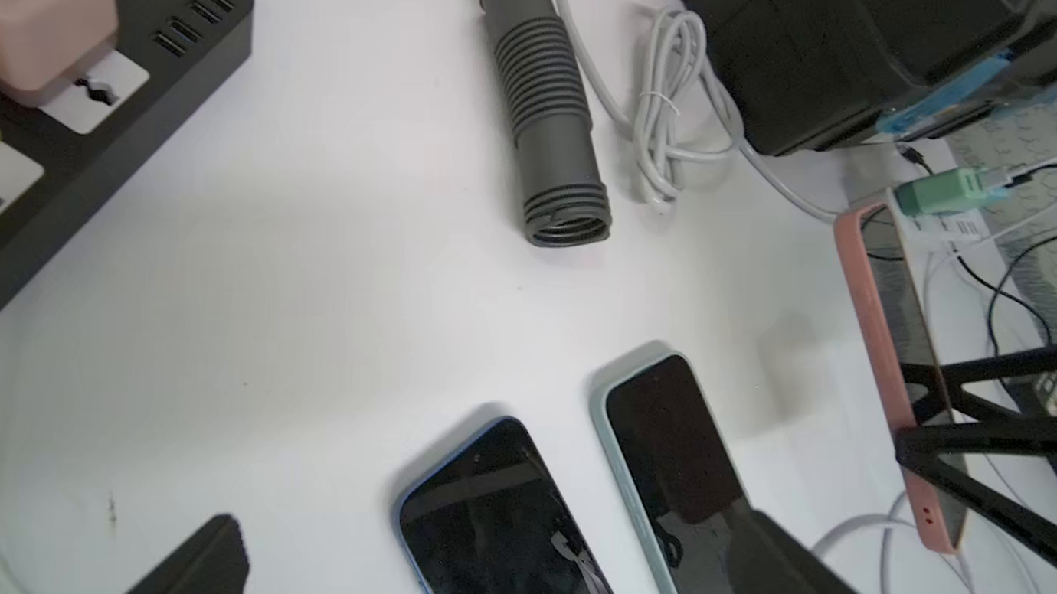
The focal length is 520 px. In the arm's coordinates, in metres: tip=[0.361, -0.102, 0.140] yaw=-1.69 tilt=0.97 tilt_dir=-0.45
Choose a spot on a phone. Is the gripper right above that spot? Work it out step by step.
Phone: pixel (890, 358)
Spot straight below the gripper: (349, 518)
Gap right in the image ~ 0.238 m
Gap up in the image ~ 0.064 m
Image right, in the arm's axes = (cos(yaw), sin(yaw)) = (cos(-1.69), sin(-1.69)) = (-0.119, -0.993)
Image up, in the arm's axes = (-sin(yaw), cos(yaw)) = (0.993, -0.119)
Move = gap right * image right + gap up * image up = 0.238 * (-0.119, -0.993) + 0.064 * (0.993, -0.119) = (0.035, -0.244) m
Target = tip + move = (0.361, -0.102) + (0.035, -0.244) = (0.396, -0.346) m
Distance to move = sqrt(0.035**2 + (-0.244)**2) = 0.246 m
Lined up (within 0.02 m)? 0.246 >= 0.02, so no
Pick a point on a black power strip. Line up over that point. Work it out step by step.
Black power strip: pixel (78, 145)
Spot straight below the gripper: (349, 518)
Gap right in the image ~ -0.110 m
Gap up in the image ~ 0.110 m
Image right, in the arm's axes = (cos(yaw), sin(yaw)) = (cos(-1.69), sin(-1.69)) = (-0.119, -0.993)
Image up, in the arm's axes = (-sin(yaw), cos(yaw)) = (0.993, -0.119)
Move = gap right * image right + gap up * image up = -0.110 * (-0.119, -0.993) + 0.110 * (0.993, -0.119) = (0.122, 0.096) m
Target = tip + move = (0.361, -0.102) + (0.122, 0.096) = (0.483, -0.006) m
Distance to move = sqrt(0.122**2 + 0.096**2) = 0.155 m
Lined up to begin with (within 0.02 m)? 0.155 >= 0.02, so no
